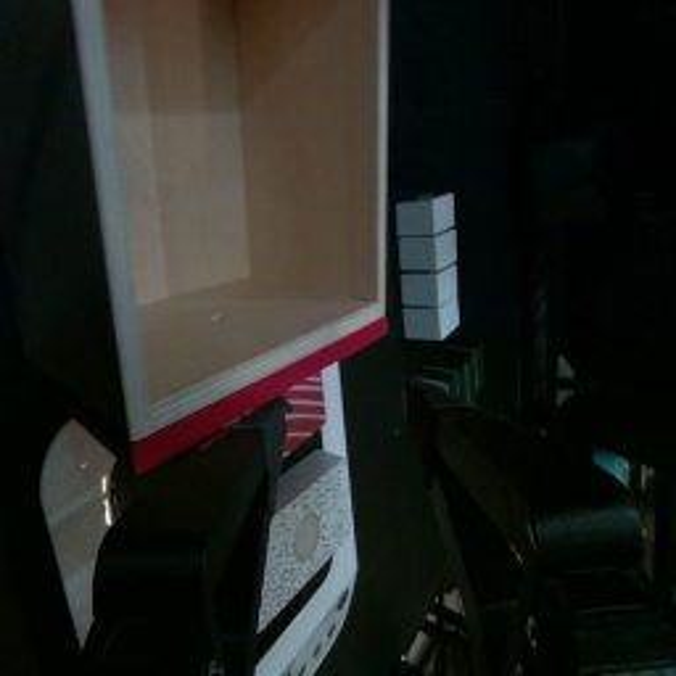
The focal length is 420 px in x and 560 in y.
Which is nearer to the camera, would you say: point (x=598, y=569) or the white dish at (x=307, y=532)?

point (x=598, y=569)

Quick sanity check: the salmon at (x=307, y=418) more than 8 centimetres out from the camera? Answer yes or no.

Yes.

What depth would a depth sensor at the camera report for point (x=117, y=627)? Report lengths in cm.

6.9

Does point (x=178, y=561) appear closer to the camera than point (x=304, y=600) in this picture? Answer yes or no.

Yes.

